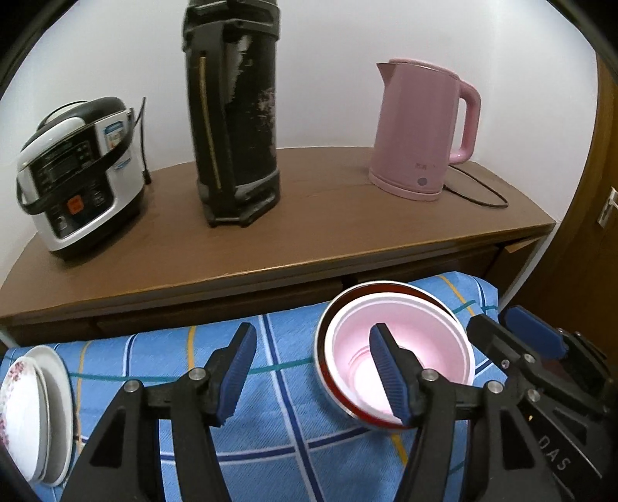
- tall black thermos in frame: Y
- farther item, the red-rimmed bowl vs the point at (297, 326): point at (297, 326)
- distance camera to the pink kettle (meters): 0.290
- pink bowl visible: Y
